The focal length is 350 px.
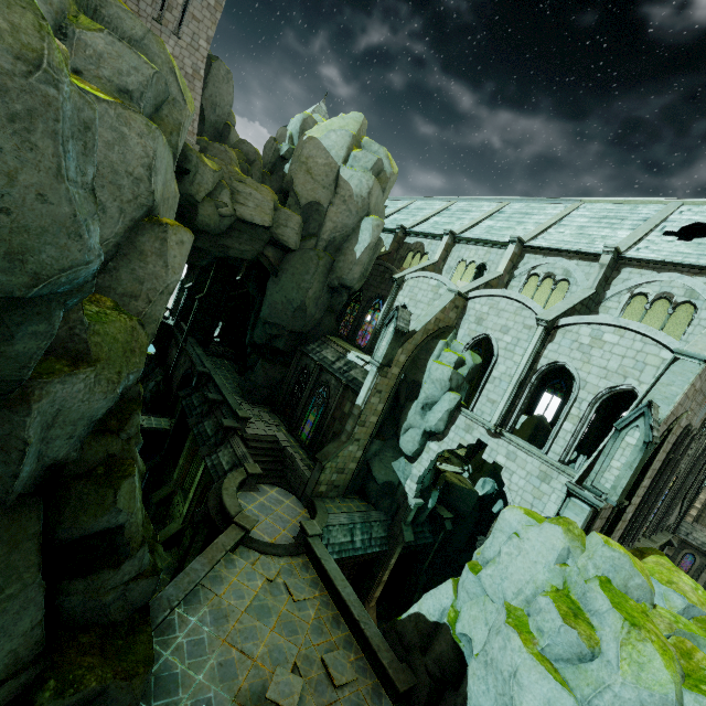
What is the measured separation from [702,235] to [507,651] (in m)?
26.4

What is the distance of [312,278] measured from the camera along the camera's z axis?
25516 mm

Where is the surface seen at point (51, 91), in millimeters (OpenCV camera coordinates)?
(-3716, -3227, 4348)

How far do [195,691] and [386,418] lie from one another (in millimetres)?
15419

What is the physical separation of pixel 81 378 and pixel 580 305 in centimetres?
2197

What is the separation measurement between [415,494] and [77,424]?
60.4 feet

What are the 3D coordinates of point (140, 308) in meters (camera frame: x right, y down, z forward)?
(-7.33, -1.54, 12.19)

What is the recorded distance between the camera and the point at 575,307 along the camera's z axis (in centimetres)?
1894

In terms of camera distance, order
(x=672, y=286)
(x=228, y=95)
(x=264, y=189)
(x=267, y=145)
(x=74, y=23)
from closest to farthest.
1. (x=74, y=23)
2. (x=672, y=286)
3. (x=264, y=189)
4. (x=228, y=95)
5. (x=267, y=145)

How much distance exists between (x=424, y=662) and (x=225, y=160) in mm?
27711

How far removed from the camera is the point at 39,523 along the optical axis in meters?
8.16

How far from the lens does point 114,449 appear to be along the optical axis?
10398 millimetres

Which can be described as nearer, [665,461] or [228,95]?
[665,461]

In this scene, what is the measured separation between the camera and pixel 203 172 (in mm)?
18062

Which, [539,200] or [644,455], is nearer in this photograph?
[644,455]

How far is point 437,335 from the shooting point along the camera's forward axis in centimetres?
2277

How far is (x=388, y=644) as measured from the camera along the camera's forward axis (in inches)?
562

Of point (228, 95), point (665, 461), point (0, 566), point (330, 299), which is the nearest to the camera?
point (0, 566)

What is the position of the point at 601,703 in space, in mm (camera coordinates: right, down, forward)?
(5973, 8410, 8477)

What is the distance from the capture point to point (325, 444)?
23.4 meters

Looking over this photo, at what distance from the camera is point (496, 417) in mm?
18781

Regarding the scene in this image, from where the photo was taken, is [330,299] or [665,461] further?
[330,299]

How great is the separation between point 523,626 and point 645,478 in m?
8.59
